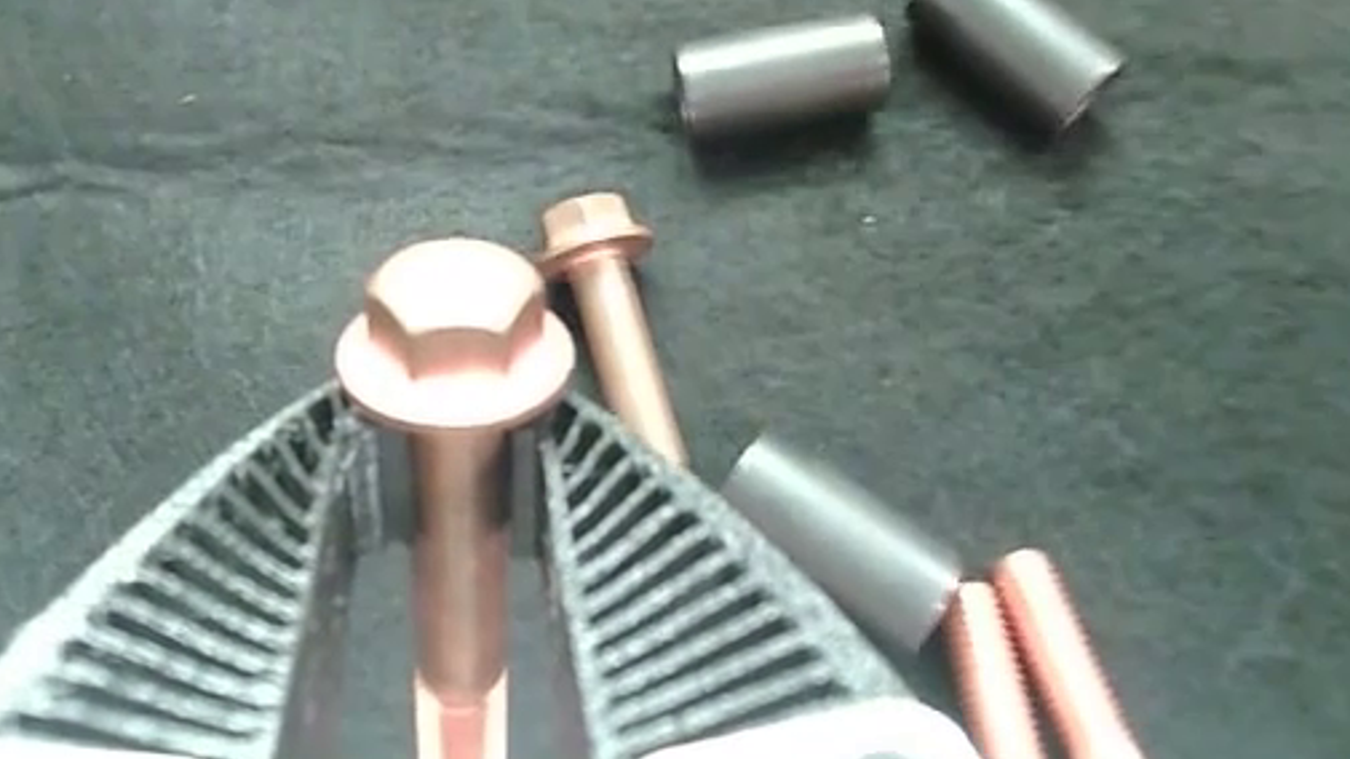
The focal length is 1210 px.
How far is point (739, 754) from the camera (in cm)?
8.0
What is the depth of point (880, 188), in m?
0.216
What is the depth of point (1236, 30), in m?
0.223
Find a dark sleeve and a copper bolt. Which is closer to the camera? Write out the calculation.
Dark sleeve: pixel (846, 535), depth ≈ 17.9 cm
Copper bolt: pixel (450, 591), depth ≈ 12.9 cm
Depths: 12.9 < 17.9
Closer: copper bolt
